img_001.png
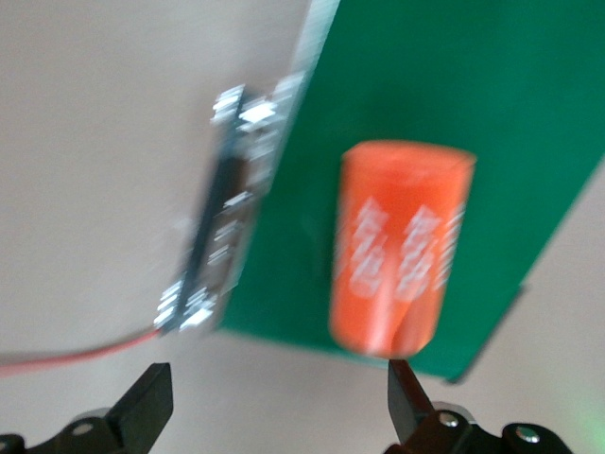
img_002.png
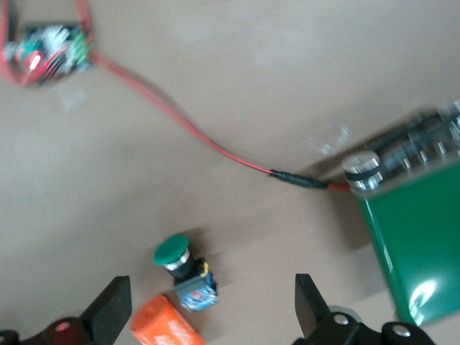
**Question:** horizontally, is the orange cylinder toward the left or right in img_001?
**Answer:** Right.

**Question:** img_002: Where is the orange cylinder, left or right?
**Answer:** Left.

